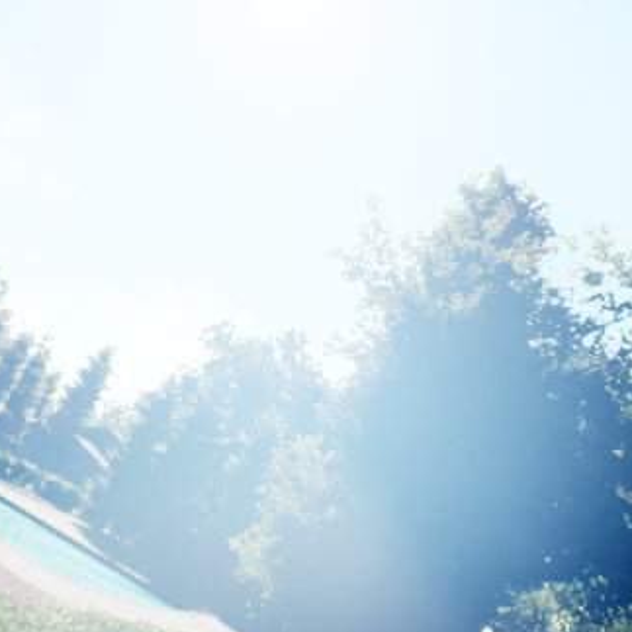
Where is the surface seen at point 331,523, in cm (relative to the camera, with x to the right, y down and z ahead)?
(45, 753, 2318)

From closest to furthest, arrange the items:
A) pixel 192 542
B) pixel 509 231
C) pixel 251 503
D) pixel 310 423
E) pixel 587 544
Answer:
pixel 509 231 → pixel 192 542 → pixel 251 503 → pixel 587 544 → pixel 310 423

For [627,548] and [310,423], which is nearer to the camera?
[627,548]

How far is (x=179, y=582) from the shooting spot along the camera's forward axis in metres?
37.5

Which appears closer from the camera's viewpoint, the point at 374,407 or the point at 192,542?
the point at 374,407

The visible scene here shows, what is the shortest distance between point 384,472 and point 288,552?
491cm

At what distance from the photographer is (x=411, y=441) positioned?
2602cm

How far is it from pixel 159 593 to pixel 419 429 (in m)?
15.8

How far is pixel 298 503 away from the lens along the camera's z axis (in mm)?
24828

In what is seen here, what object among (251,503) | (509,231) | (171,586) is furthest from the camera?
(251,503)

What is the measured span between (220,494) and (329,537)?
59.2ft

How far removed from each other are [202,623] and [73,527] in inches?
626

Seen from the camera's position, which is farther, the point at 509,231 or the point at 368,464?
the point at 509,231

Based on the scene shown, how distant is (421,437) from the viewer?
25.8m

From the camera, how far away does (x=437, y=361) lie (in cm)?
2459

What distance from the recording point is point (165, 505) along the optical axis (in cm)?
4267

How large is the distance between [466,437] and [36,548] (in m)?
24.8

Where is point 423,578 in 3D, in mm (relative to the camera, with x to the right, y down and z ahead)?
(4118, 10366, 25680)

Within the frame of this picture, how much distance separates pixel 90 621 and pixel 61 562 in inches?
714

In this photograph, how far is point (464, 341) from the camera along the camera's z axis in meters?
28.2

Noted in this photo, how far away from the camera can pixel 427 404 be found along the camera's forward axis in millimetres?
25527

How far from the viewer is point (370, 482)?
87.4 ft

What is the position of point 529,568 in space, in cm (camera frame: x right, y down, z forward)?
(1438, 1730, 4521)
